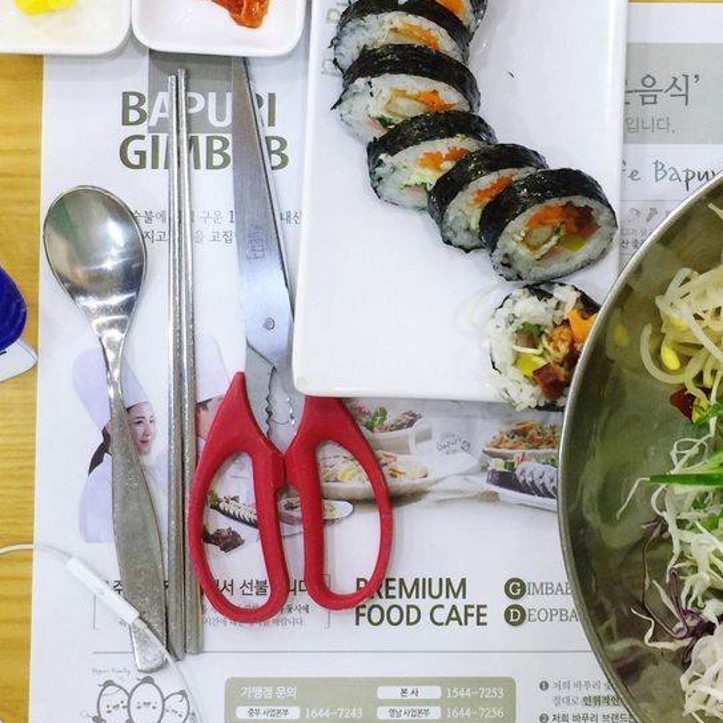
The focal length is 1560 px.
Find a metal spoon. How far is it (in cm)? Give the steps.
Pixel: (107, 304)
Opposite edges: (85, 188), (153, 669)
Span in the image = √((153 − 85)² + (669 − 188)²) = 486 px
Actual span ≈ 19.1 cm
Distance from the camera = focal length × actual span / span in the image = 1560 × 19.1 / 486 = 61.3 cm
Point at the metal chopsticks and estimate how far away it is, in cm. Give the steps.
Pixel: (183, 384)
Opposite edges: (177, 67), (183, 655)
Span in the image = √((183 − 177)² + (655 − 67)²) = 588 px
Actual span ≈ 23.2 cm
Distance from the camera = focal length × actual span / span in the image = 1560 × 23.2 / 588 = 61.6 cm
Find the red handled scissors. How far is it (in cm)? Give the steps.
Pixel: (273, 406)
Opposite edges: (237, 59), (278, 611)
Span in the image = √((278 − 237)² + (611 − 59)²) = 554 px
Actual span ≈ 21.9 cm
Distance from the camera = focal length × actual span / span in the image = 1560 × 21.9 / 554 = 61.7 cm
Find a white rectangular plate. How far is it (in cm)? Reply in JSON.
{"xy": [513, 59], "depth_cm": 60.8}
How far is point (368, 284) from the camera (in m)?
0.598
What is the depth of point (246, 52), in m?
0.610
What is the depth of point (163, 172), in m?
0.627
